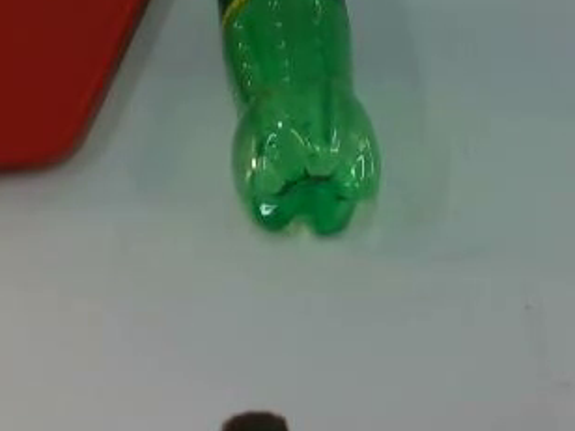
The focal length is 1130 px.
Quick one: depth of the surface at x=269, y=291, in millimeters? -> 471 millimeters
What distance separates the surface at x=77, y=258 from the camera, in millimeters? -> 487 millimeters
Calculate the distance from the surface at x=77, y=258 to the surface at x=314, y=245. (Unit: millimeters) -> 100 millimeters
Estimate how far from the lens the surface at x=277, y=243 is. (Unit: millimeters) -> 486 millimeters
